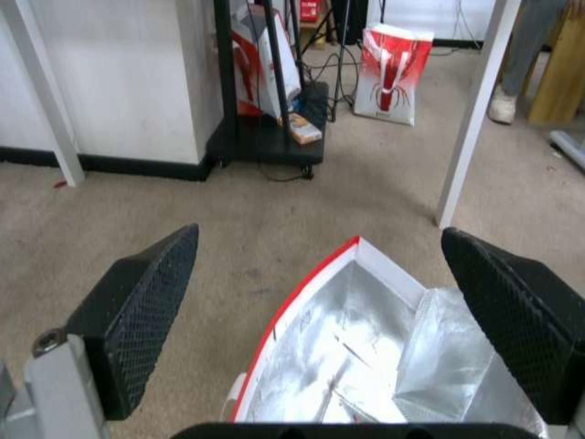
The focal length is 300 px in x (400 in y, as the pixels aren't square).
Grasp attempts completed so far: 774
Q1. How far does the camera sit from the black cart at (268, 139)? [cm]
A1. 109.9 centimetres

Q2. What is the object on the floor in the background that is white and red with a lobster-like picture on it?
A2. A bag

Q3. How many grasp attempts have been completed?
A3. 774 grasp attempts

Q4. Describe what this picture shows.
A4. A gripper with two dark textured fingers is over an open bag with a shiny silver lining, in a room with a beige floor, a black wheeled rack and a person's leg in the background.

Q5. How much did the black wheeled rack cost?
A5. I can't tell its price from the photo.

